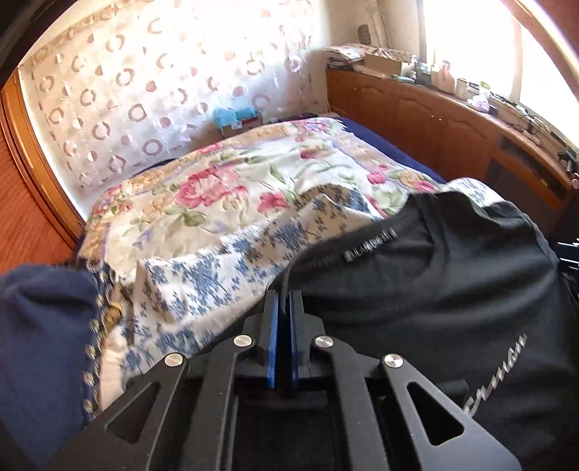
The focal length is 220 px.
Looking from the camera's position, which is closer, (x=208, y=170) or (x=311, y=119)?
(x=208, y=170)

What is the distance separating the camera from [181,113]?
4.221 feet

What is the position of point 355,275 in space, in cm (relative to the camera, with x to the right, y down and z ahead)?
(5.2, 2.4, 15.9)

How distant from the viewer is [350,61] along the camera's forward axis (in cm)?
119.2

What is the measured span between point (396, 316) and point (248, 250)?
0.406 metres

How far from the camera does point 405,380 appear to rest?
50 millimetres

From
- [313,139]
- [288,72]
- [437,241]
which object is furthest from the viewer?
[288,72]

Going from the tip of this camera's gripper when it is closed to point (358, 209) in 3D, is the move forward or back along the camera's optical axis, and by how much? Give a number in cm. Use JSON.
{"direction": "forward", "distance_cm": 32.9}

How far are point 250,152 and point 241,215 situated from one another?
39.7cm

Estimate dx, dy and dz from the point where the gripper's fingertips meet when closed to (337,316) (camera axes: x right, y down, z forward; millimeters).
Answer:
(35, 13, 8)

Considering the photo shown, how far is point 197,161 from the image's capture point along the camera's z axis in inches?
35.31

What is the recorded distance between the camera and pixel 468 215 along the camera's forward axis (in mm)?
176

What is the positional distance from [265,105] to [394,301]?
1.755 m

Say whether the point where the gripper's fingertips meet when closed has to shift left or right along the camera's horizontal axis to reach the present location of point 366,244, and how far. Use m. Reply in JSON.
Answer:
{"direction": "right", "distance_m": 0.065}

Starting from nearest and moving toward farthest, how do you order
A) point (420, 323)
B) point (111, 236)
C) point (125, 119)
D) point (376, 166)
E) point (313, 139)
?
point (420, 323) → point (111, 236) → point (376, 166) → point (313, 139) → point (125, 119)

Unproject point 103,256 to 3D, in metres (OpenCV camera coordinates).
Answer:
(-0.580, 0.042, 0.538)

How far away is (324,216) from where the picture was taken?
0.452m

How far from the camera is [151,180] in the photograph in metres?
0.851

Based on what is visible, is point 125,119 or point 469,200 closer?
point 469,200

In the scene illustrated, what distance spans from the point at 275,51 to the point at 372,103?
2.690 feet

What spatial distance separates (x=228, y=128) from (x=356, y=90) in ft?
3.268

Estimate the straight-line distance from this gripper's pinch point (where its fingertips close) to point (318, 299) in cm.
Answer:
3.1

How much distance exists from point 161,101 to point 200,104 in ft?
0.970

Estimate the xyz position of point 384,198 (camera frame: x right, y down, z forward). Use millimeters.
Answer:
(290, -131, 594)

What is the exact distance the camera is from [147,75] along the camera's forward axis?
96.0cm

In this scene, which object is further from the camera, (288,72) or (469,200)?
(288,72)

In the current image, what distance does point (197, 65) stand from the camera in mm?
1086
